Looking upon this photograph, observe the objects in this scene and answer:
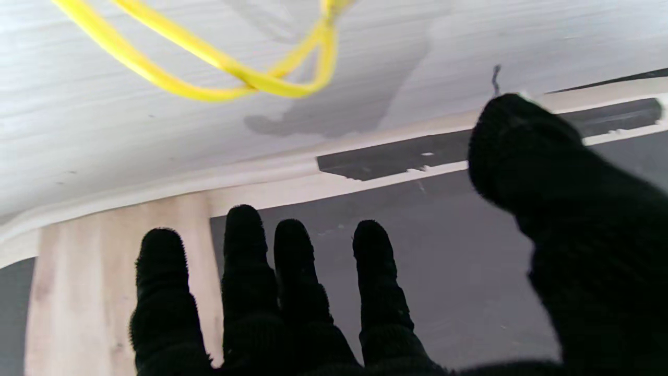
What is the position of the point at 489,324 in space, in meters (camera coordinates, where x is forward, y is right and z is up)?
(0.370, 0.209, -0.177)

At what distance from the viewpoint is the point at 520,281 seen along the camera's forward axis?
0.386 meters

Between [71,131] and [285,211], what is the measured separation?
232mm

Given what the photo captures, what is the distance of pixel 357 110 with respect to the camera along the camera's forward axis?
12.21 inches

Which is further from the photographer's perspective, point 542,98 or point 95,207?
point 542,98

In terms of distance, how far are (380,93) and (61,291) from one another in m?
0.427

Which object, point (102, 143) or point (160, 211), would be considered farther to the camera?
point (160, 211)

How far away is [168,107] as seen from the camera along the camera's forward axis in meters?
0.216

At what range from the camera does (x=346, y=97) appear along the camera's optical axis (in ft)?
0.915

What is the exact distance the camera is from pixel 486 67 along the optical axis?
298 millimetres

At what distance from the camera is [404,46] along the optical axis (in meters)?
0.229

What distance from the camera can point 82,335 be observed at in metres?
0.313

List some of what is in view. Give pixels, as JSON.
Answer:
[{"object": "cable", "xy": [250, 78]}]

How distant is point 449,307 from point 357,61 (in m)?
0.325

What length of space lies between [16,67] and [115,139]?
0.092 m

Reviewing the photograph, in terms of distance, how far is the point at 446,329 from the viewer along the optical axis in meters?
0.367

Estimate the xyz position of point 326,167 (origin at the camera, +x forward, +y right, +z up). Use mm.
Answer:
(402, -5, 30)

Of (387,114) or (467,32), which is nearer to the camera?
(467,32)
